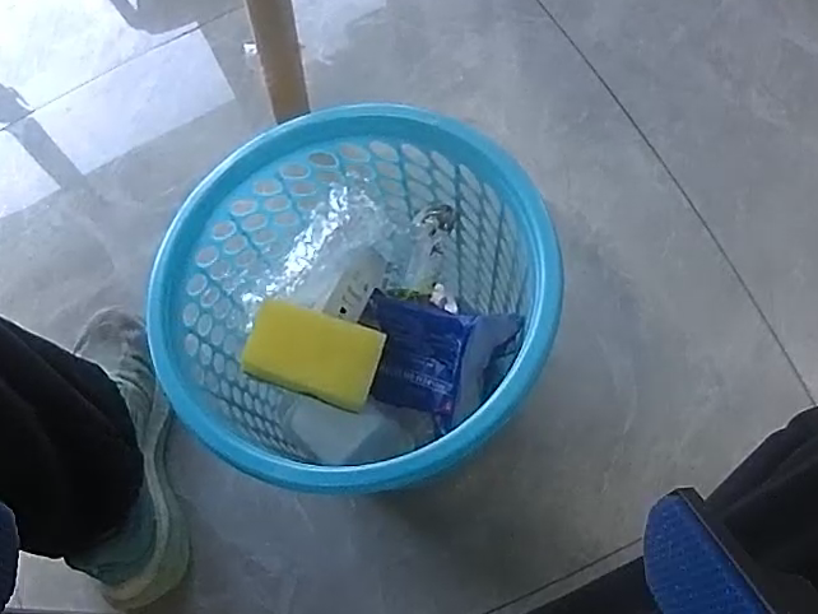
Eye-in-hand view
Question: Which item needs a wide doorway for the arm to carry it through, the yellow sponge or the blue perforated basket at pixel (410, 156)?
Answer: the blue perforated basket

Question: If the blue perforated basket at pixel (410, 156) rested centered on top of the yellow sponge, would it hide the yellow sponge from a camera looking straight down?
Answer: yes

